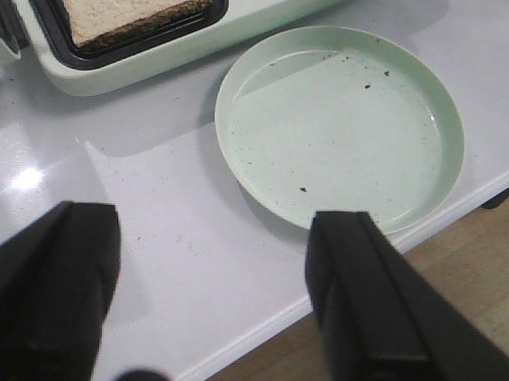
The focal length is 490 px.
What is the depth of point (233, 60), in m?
0.430
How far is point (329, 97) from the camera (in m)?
0.406
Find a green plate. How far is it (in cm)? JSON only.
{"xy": [335, 121], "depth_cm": 39.4}
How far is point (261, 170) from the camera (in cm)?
37.1
